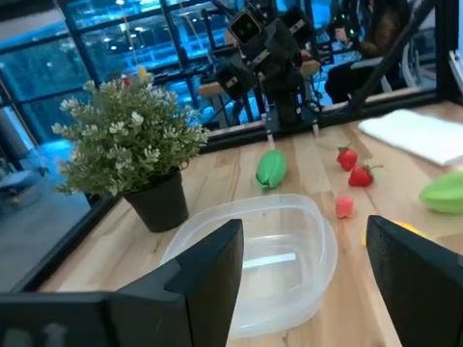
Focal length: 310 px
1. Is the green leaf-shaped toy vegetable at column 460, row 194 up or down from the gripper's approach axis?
Move the gripper down.
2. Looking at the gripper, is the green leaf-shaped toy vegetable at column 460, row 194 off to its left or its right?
Pretty sure it's right.
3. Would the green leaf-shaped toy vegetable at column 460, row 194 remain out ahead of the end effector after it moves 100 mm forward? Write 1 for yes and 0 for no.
1
